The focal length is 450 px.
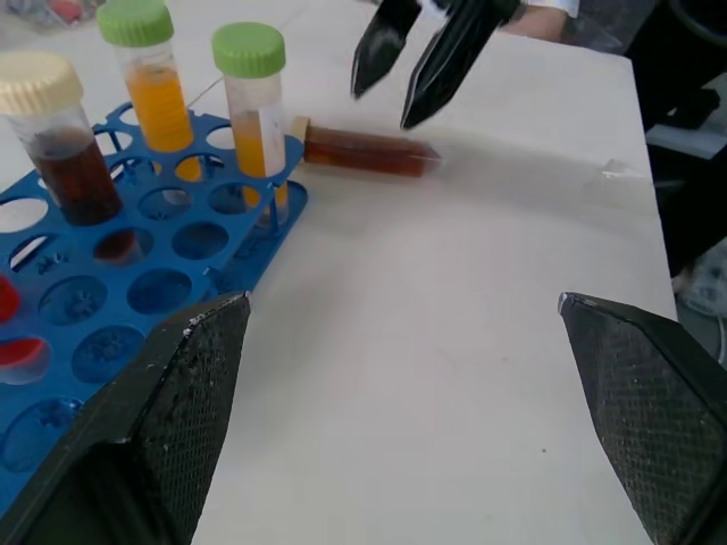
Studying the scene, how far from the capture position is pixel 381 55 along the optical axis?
0.26 m

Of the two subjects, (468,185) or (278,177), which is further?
(468,185)

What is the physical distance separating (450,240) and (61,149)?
0.733 ft

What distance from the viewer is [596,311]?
0.09 m

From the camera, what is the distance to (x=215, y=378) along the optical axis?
7.9cm

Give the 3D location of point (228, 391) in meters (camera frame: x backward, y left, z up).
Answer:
(-0.086, 0.026, -0.023)

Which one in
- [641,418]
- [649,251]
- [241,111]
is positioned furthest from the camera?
[649,251]

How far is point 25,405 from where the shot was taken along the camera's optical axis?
168 millimetres

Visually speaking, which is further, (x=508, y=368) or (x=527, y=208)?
(x=527, y=208)

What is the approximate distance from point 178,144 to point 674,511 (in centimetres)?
28.6

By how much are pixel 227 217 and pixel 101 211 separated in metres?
0.06

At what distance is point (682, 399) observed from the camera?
6.3cm

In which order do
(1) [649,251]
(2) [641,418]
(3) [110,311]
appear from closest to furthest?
(2) [641,418]
(3) [110,311]
(1) [649,251]

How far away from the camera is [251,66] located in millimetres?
214

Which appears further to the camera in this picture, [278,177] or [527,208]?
[527,208]

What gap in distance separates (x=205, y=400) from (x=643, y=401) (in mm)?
71

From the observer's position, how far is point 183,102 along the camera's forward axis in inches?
10.53

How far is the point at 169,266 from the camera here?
0.709 feet

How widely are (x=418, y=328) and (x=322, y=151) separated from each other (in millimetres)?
157

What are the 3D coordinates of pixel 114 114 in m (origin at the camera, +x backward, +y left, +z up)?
(-0.297, 0.167, 0.107)

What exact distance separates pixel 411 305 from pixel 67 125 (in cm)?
19.2

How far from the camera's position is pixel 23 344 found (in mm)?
195

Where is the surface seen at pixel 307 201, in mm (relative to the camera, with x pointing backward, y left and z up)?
(-315, 40, 51)
